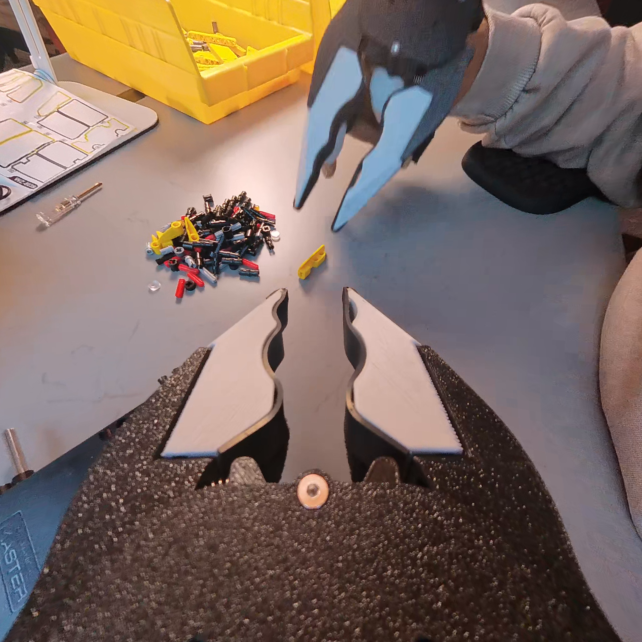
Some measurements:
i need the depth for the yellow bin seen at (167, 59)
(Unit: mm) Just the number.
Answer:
282
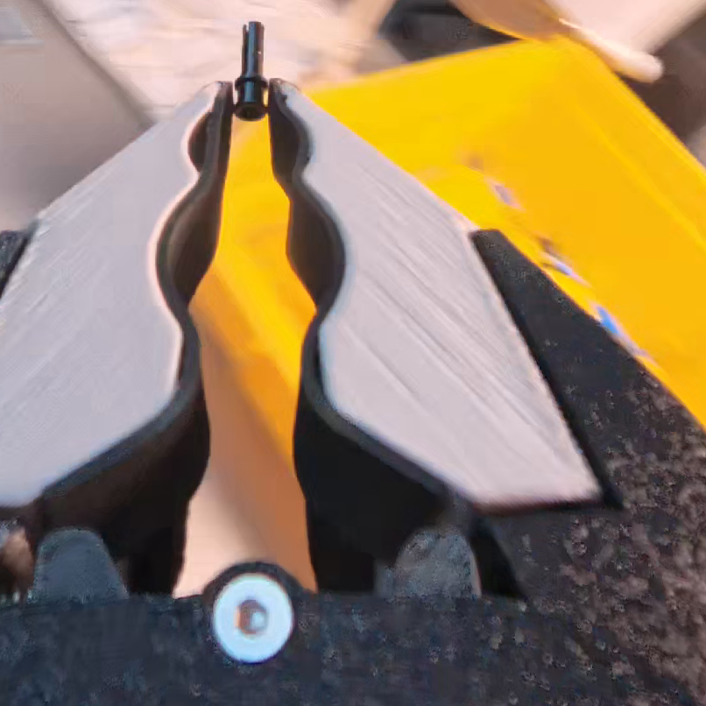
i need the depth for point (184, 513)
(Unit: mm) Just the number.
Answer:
265
